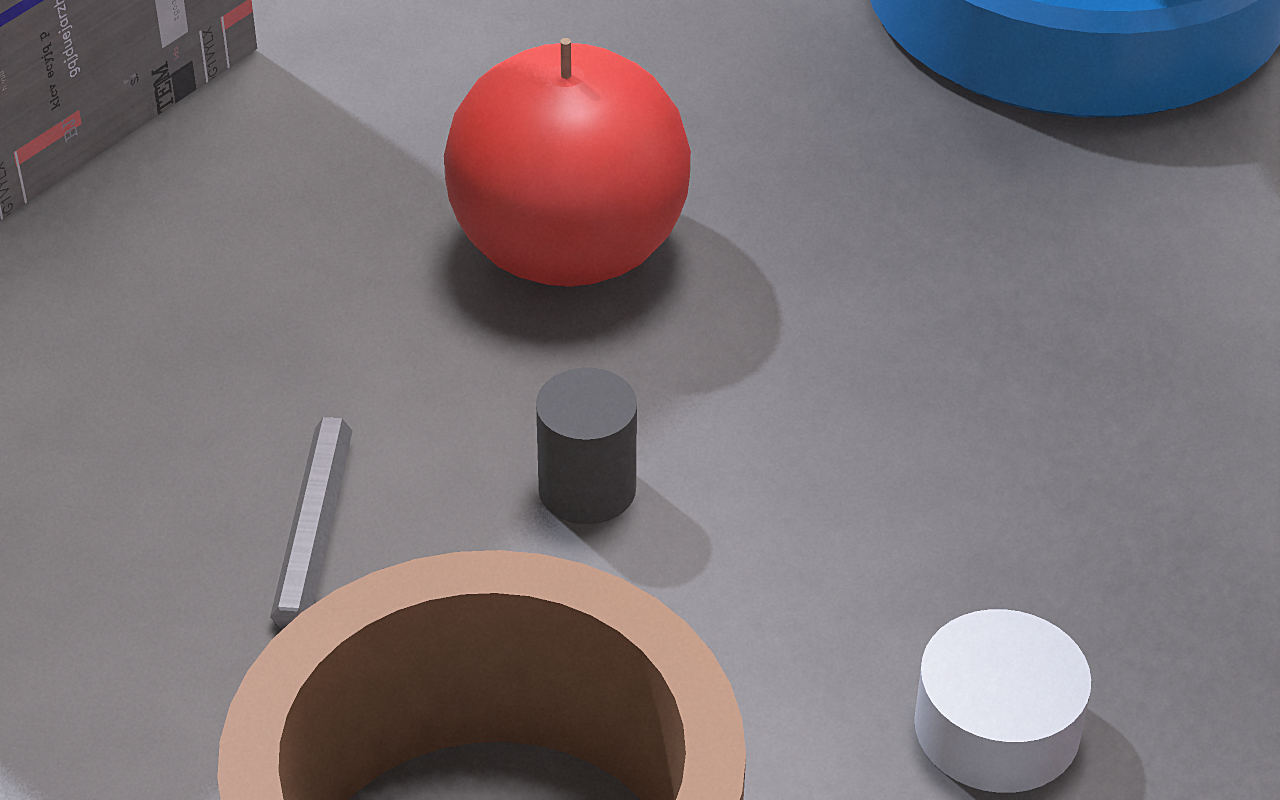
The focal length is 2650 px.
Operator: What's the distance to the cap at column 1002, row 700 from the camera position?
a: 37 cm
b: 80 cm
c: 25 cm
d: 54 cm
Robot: d: 54 cm
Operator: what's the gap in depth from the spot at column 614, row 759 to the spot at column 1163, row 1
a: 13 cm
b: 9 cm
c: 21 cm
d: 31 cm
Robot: a: 13 cm
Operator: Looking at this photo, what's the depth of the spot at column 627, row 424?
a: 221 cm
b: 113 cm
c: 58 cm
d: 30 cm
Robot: c: 58 cm
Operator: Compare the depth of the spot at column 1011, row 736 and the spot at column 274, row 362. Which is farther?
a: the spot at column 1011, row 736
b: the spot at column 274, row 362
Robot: b: the spot at column 274, row 362
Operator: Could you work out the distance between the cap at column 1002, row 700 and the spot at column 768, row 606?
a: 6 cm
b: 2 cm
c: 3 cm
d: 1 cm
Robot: a: 6 cm
